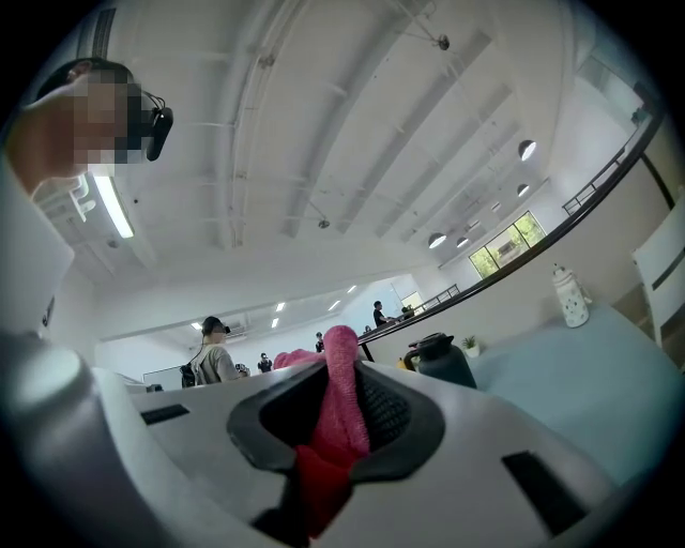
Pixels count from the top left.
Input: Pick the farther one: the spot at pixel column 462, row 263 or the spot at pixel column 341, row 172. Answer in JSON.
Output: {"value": "spot at pixel column 462, row 263"}
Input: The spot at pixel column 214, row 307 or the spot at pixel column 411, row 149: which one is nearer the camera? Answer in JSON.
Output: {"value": "spot at pixel column 214, row 307"}
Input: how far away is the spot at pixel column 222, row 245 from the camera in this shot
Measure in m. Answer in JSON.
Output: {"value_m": 2.6}
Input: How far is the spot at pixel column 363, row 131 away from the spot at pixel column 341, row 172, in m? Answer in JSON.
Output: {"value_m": 0.8}
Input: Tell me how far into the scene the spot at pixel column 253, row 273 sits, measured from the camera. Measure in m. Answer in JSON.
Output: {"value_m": 2.7}
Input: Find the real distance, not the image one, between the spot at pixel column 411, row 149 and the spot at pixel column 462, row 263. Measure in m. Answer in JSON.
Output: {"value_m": 4.9}
